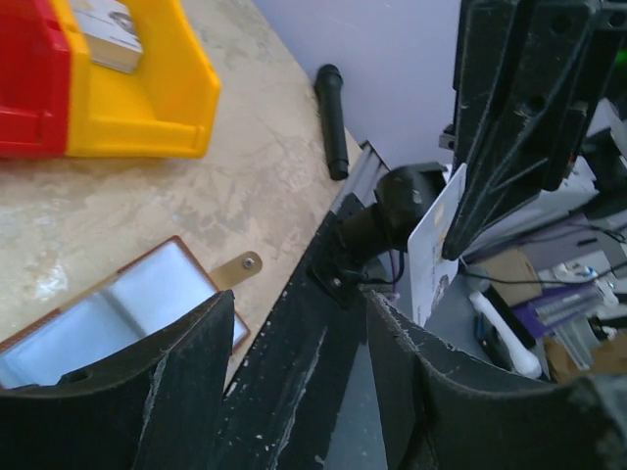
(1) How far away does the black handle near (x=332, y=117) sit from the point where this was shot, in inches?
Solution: 24.1in
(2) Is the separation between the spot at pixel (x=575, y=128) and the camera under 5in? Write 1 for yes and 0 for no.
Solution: 0
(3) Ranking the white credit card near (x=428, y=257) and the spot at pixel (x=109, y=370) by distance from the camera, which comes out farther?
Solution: The white credit card near (x=428, y=257)
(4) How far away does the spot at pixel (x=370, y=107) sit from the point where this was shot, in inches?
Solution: 27.2in
